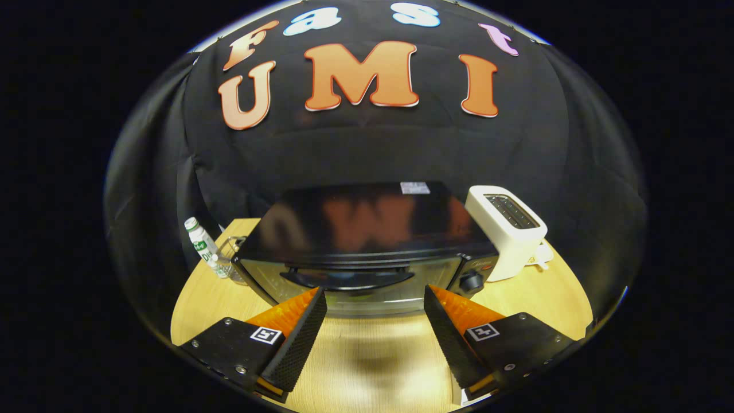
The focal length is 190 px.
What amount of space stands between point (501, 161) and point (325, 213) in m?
0.671

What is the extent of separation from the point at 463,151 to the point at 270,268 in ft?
2.105

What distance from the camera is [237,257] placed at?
175mm

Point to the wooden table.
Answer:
(533, 299)

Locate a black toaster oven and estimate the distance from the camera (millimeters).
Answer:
(367, 229), 219 millimeters

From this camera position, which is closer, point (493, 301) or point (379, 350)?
point (379, 350)

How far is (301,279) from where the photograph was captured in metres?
0.170

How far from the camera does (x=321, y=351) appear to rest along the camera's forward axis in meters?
0.222

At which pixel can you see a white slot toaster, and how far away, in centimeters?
[510,229], 25.6 centimeters

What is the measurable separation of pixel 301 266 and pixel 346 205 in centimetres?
12.8

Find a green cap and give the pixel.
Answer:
[191, 224]

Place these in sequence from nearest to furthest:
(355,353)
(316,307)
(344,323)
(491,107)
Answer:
(316,307) → (355,353) → (344,323) → (491,107)

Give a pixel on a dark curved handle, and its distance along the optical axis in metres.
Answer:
(347, 277), 0.169 metres

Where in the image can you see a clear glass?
(234, 277)

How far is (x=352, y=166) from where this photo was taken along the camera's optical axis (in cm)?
58.8

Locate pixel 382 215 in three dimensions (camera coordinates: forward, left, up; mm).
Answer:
(243, -13, -3)

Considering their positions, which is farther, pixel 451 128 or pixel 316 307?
pixel 451 128

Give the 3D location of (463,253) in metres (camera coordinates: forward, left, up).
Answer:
(0.176, -0.095, -0.047)

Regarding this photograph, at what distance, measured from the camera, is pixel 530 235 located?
24.4 cm

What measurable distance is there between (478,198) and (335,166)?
442mm

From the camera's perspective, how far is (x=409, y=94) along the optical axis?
448mm

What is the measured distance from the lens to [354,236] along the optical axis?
0.209 meters

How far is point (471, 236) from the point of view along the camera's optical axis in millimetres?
197
